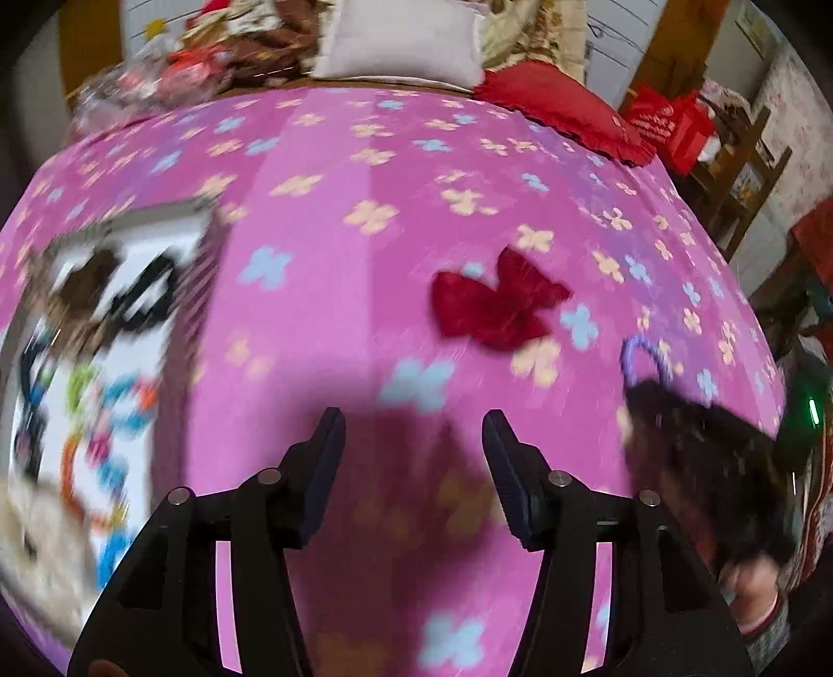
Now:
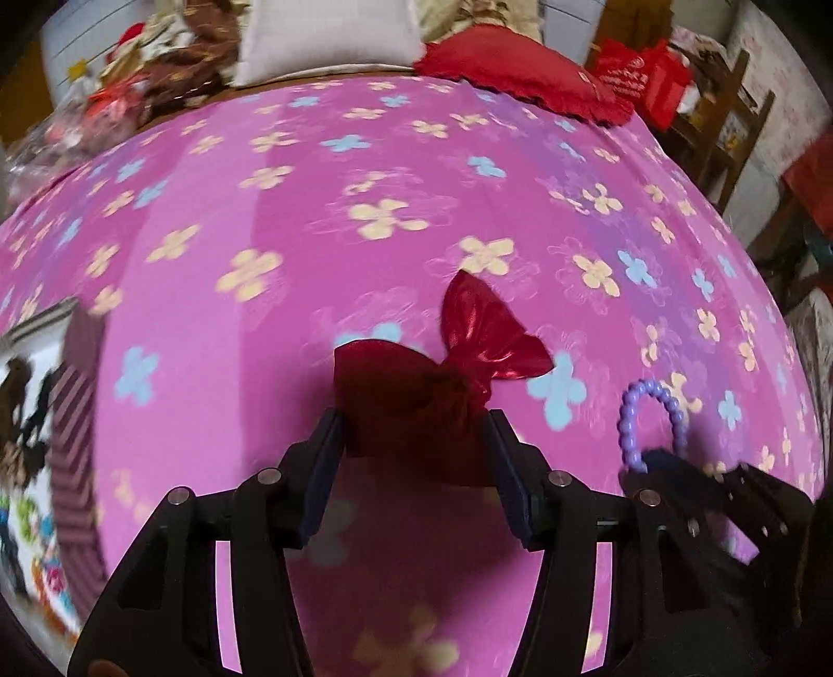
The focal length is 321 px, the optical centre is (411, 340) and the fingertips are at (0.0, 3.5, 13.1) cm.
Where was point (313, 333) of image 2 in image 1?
[423, 261]
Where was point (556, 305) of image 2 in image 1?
[578, 277]
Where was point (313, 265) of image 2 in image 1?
[420, 221]
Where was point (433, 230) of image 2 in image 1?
[500, 216]
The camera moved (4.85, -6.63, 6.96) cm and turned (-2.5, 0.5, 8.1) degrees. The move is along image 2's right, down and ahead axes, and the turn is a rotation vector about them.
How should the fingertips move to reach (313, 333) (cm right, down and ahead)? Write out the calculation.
Match in image 1: (423, 261)
Lens distortion: small
Corrected for the turn = (423, 261) rotated by (2.5, -0.5, -8.1) degrees = (408, 245)
Parallax in x = 408 - 313 = 95 px
Pixels from centre = 408 - 411 = -3 px
Depth = (focal length · move right - pixels from centre · move ahead) / parallax = (321 · 4.85 - (-3) · 6.96) / 95 = (1556.85 - (-20.88)) / 95 = 1577.73 / 95 = 16.6 cm
Right of the camera ≈ -5.3 cm
Down from the camera ≈ -0.4 cm
From the fingertips = (right, down, depth) - fingertips = (-5.3, -0.4, 16.6) - (0.0, 3.5, 13.1) = (-5.3, -3.9, 3.5) cm
Is that point where the fingertips would close? no
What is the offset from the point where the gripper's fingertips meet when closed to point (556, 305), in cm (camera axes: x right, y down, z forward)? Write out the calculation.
Match in image 1: (578, 277)
Lens distortion: too large to triangulate
Depth ≈ 18.5 cm
Right of the camera ≈ 9.0 cm
Down from the camera ≈ -2.2 cm
From the fingertips = (right, down, depth) - fingertips = (9.0, -2.2, 18.5) - (0.0, 3.5, 13.1) = (9.0, -5.7, 5.4) cm
Is that point where the fingertips would close? no
